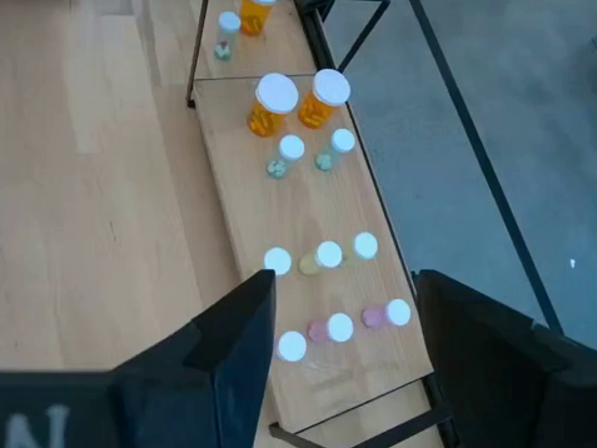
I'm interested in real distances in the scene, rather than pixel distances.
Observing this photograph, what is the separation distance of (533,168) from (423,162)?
0.711m

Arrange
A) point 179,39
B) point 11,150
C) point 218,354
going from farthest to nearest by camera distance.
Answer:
point 179,39 → point 11,150 → point 218,354

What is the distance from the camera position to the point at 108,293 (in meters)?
0.419

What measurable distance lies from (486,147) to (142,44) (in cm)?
189.8

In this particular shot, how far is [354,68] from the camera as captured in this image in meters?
1.852

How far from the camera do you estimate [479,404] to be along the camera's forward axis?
75mm

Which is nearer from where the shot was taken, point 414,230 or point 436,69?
point 414,230

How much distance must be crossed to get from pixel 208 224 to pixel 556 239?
2.090 metres

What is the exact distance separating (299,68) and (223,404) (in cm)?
58.7

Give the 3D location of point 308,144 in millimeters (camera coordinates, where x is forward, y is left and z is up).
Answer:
(504, -13, 100)

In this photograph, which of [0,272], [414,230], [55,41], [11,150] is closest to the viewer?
[0,272]

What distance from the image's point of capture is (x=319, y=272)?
0.448 meters

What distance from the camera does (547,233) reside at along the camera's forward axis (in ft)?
6.595

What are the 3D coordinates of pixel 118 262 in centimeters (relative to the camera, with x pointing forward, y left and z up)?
(43.1, 19.2, -4.1)

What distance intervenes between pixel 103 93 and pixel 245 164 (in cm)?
19.3

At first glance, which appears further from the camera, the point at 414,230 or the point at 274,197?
the point at 414,230

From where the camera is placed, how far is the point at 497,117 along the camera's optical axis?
6.914 feet

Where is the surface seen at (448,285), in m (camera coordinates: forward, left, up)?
(0.093, -0.035, -0.014)

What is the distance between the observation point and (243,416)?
81mm

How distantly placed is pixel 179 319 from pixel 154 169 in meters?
0.176

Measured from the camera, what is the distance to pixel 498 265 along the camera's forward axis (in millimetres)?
1837

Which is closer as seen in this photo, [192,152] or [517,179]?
[192,152]

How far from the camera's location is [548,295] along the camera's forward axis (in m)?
1.898
